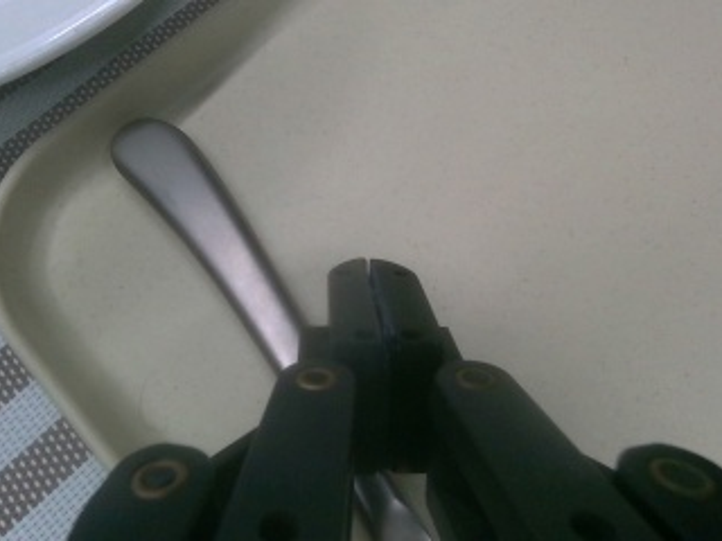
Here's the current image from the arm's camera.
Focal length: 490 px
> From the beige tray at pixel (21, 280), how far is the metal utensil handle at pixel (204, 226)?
~43 millimeters
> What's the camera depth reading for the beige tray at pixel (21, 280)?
~105 millimeters
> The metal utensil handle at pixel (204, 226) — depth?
~117 millimeters
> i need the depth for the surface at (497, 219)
~126 millimeters
